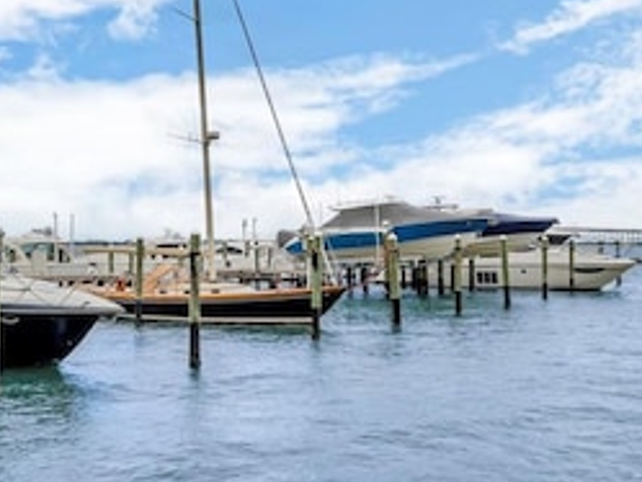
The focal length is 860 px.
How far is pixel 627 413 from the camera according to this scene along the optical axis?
48.9 ft

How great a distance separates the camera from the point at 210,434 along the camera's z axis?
1238cm

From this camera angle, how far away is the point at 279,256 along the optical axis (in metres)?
40.6

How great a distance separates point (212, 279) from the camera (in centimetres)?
2894

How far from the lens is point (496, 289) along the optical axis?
52.5 m

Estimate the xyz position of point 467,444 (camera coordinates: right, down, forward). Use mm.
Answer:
(1869, 2726, 12006)

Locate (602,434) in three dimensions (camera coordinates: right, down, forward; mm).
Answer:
(3843, 2747, 13100)

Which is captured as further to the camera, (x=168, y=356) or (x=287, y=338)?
(x=287, y=338)

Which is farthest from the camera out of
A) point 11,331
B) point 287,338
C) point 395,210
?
point 395,210

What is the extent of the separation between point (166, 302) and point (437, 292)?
91.1 ft

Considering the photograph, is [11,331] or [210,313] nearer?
[11,331]

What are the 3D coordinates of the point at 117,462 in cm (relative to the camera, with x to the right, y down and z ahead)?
(-254, 277, 1039)

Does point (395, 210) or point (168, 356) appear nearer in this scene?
point (168, 356)

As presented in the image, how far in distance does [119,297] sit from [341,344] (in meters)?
7.92

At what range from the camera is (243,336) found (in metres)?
26.7

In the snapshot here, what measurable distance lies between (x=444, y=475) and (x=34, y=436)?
18.1 feet

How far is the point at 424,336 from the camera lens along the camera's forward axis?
27672mm

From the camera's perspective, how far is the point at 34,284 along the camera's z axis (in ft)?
54.7

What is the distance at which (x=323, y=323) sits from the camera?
31959mm

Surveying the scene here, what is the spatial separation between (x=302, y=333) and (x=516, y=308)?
15813 millimetres

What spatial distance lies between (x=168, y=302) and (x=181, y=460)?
17371mm

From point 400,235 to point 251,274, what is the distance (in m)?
16.6

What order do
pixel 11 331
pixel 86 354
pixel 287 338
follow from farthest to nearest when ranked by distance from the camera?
pixel 287 338 > pixel 86 354 > pixel 11 331
